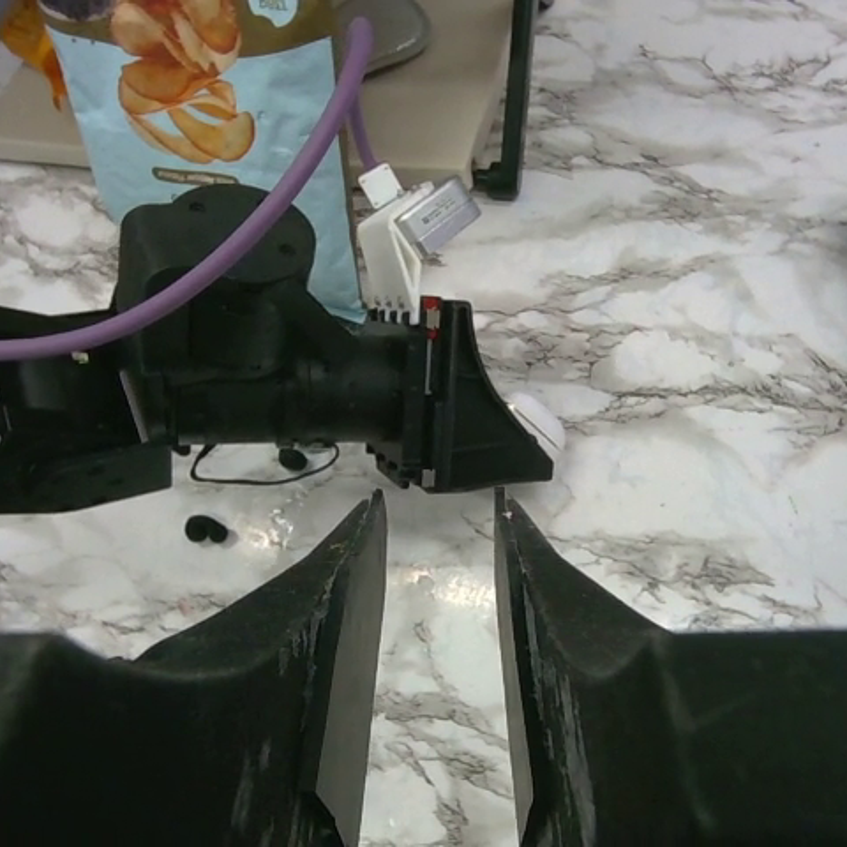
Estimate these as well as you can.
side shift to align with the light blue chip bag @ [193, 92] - 15.4 centimetres left
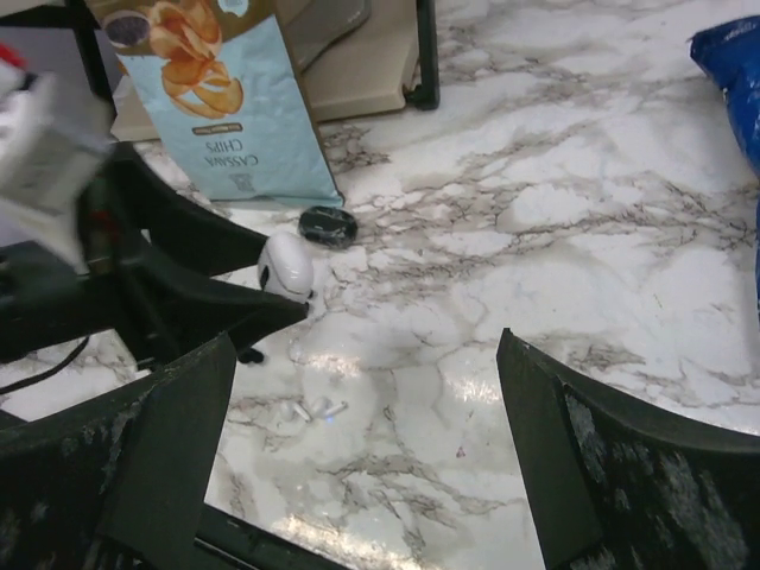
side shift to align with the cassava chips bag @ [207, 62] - 14.9 centimetres left
